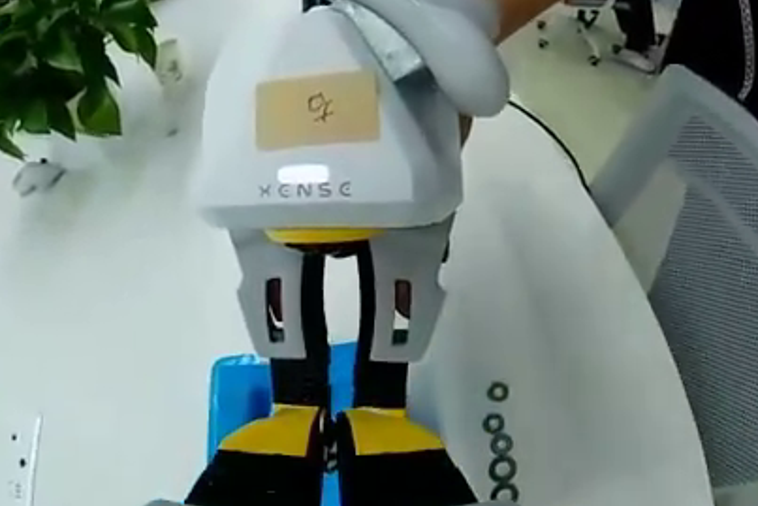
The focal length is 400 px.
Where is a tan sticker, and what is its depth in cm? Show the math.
Position in the image: (326, 108)
Edges: (256, 115), (377, 104)
Span in pixels = sqrt((377 - 256)^2 + (115 - 104)^2) = 121 px
True span: about 2.4 cm
Distance = focal length * true span / span in pixels = 400 * 2.4 / 121 = 7.9 cm
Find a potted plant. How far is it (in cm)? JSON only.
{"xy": [42, 64], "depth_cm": 34.2}
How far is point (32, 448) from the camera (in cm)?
26.4
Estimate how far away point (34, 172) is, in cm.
53.8
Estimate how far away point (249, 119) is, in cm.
7.8
